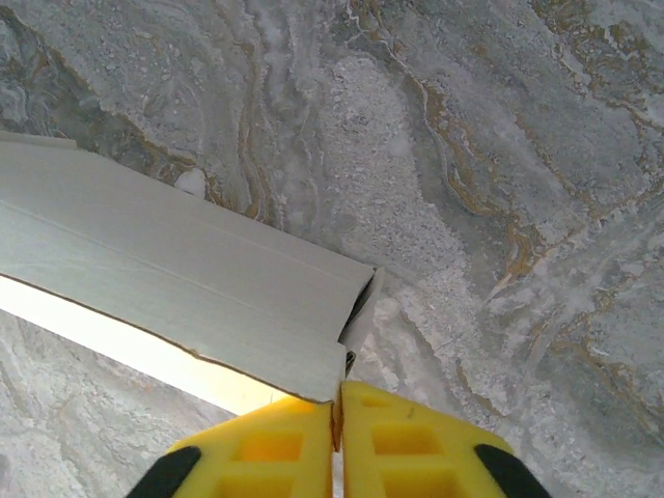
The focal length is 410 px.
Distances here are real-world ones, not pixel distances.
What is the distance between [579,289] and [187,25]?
0.940 feet

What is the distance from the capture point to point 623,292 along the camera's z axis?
0.223 metres

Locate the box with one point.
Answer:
(187, 280)

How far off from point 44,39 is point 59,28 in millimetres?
13

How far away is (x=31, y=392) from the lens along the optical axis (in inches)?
9.82

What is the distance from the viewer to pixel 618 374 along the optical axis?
22.0cm

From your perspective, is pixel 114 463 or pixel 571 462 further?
pixel 114 463

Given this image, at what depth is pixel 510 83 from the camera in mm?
236

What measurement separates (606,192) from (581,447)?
14.2cm

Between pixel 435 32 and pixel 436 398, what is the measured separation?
8.48 inches

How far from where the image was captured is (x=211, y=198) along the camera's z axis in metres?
0.248

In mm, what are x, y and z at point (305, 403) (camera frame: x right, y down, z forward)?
(-6, 31, 80)

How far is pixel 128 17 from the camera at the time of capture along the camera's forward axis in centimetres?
26.1

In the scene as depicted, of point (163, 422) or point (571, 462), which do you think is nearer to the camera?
point (571, 462)

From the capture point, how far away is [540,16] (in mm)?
237

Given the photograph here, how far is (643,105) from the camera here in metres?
0.229

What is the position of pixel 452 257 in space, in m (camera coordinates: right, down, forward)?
(0.069, 0.005, 0.232)

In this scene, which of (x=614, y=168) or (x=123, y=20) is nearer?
(x=614, y=168)
